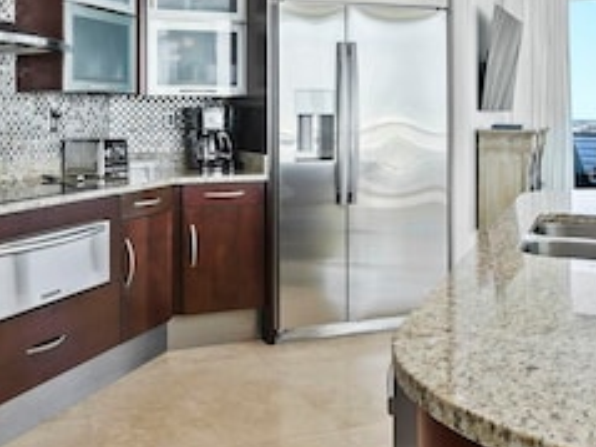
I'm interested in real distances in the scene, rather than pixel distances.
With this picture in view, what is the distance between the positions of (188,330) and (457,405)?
3.13 metres

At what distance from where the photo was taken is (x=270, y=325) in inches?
156

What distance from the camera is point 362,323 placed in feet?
13.6

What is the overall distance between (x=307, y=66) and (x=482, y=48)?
10.3 ft

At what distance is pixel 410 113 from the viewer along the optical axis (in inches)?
159

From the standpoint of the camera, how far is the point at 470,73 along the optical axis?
14.0ft

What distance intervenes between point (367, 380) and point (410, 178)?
4.04 feet

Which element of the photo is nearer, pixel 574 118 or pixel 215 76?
pixel 215 76

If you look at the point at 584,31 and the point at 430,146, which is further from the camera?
the point at 584,31

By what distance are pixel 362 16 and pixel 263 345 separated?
1.89 metres

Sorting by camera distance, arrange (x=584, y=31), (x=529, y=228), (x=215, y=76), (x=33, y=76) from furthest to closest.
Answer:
(x=584, y=31) → (x=215, y=76) → (x=33, y=76) → (x=529, y=228)

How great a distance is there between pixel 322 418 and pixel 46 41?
1953mm

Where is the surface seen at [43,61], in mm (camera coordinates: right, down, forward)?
(-1203, -764, 3155)

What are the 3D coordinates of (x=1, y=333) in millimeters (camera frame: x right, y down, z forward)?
(-1082, 388, 2555)

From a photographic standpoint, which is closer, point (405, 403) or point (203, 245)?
point (405, 403)

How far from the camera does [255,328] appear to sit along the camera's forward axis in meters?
4.03

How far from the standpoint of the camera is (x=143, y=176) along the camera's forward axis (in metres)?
3.63

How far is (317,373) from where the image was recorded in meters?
3.52

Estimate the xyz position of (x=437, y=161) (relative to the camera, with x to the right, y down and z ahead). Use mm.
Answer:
(795, -383, 4167)

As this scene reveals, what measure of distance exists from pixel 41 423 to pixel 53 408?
0.28 ft

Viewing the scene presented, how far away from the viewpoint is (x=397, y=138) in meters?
4.05

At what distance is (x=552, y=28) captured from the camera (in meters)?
6.73

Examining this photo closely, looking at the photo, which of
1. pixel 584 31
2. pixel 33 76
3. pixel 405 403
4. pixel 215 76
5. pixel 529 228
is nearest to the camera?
pixel 405 403
